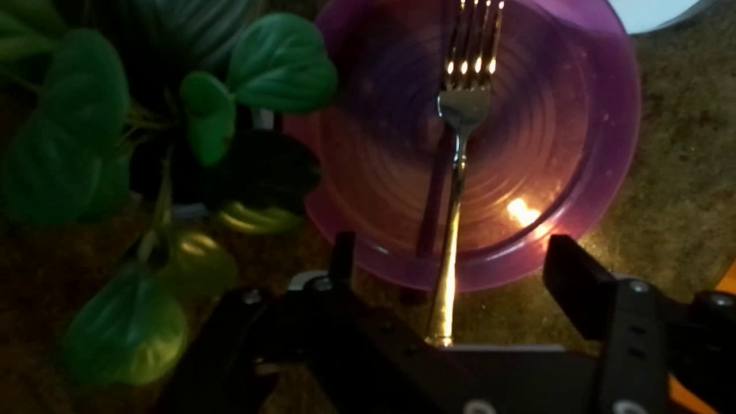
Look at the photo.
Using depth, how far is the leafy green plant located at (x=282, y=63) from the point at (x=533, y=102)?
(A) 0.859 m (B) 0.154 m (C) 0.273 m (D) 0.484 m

(B) 0.154 m

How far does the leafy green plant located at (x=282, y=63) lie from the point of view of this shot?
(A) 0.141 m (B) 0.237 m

(A) 0.141 m

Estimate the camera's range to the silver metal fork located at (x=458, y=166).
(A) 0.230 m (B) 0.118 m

(A) 0.230 m

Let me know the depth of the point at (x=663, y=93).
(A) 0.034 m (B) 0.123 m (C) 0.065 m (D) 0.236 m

(D) 0.236 m

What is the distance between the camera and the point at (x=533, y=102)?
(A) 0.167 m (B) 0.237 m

(B) 0.237 m

